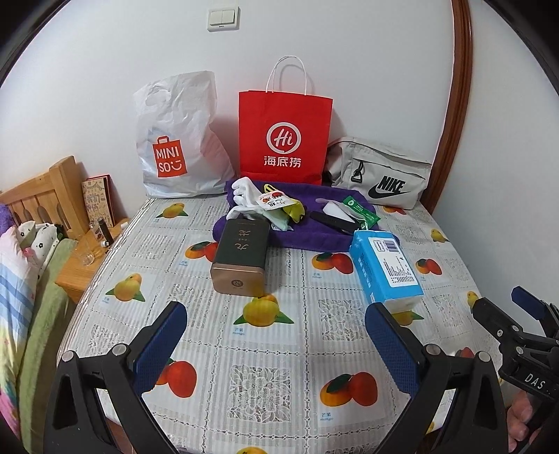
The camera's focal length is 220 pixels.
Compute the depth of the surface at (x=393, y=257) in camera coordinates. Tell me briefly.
Its depth is about 0.340 m.
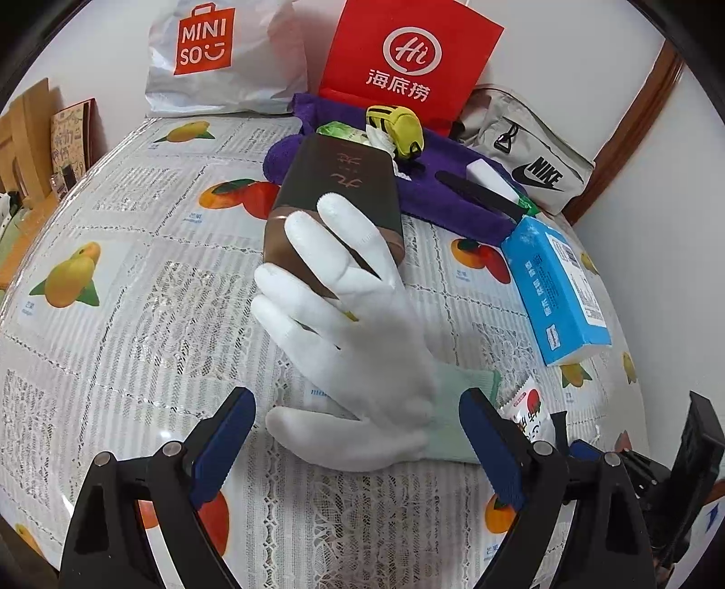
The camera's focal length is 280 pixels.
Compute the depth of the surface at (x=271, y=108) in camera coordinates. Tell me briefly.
Its depth is about 0.297 m.
